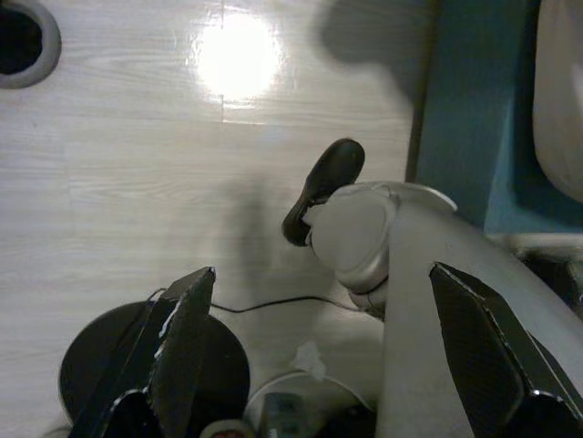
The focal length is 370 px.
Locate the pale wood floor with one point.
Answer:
(138, 155)

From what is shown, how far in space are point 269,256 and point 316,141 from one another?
206mm

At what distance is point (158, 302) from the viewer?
84mm

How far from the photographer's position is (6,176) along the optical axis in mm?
545

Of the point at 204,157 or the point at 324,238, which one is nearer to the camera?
the point at 324,238

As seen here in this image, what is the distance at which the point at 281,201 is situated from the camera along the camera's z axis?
60.9 cm

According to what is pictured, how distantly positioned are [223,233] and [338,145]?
0.231 meters

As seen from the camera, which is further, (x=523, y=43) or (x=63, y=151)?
(x=63, y=151)

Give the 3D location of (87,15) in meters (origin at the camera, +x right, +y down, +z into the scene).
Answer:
(-0.284, -0.280, 0.508)

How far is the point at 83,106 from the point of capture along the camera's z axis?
53.6cm

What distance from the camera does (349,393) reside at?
71.5 centimetres

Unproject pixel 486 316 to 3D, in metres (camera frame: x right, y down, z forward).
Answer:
(0.043, 0.022, 0.082)

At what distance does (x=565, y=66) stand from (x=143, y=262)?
59.4 centimetres

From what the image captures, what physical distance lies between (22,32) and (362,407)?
2.705 ft

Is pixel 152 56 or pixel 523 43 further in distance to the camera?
pixel 152 56

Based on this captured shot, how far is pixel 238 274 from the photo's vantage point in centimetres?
62.6

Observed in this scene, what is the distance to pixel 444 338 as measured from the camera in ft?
0.349

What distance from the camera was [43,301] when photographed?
59.6 centimetres
